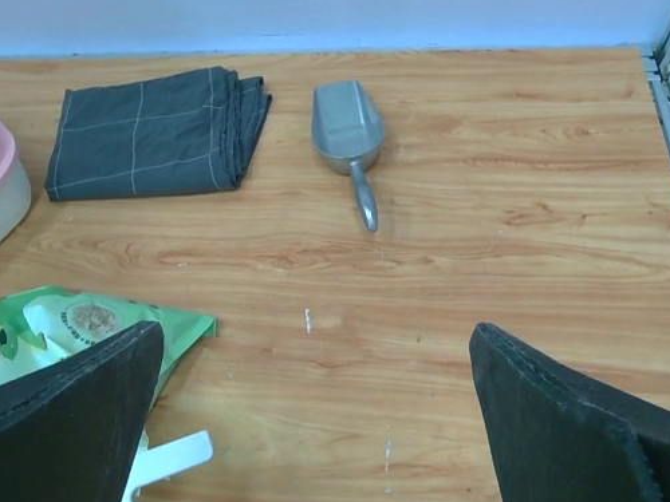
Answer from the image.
What is the direct line distance between pixel (394, 292) and pixel (91, 271)?
A: 33 cm
B: 22 cm
C: 48 cm
D: 15 cm
A

What distance separates pixel (52, 331) from the camera?
A: 19 cm
B: 41 cm
C: 9 cm
B

Tell me how far into the scene pixel (95, 316) sits, measured from the camera.
A: 92 cm
B: 195 cm
C: 410 cm
D: 44 cm
D

distance from camera to pixel (394, 292)?
A: 26 cm
B: 100 cm
C: 51 cm
D: 194 cm
C

Pixel (52, 331) to pixel (127, 471), how far?
A: 47 cm
B: 66 cm
C: 33 cm
D: 23 cm
C

